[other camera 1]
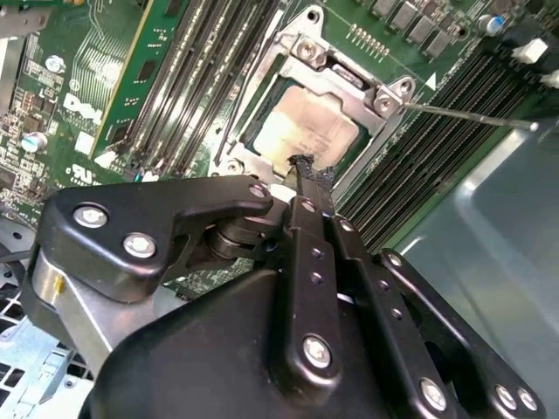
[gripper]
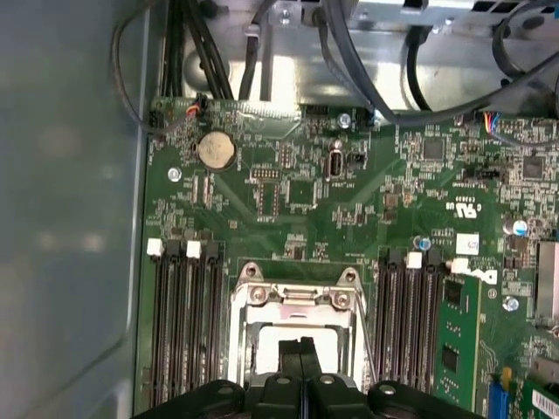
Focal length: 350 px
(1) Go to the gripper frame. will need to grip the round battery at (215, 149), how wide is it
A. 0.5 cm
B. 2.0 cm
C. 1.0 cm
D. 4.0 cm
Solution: B
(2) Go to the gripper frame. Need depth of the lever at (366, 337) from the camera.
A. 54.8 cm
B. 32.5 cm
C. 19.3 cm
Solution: C
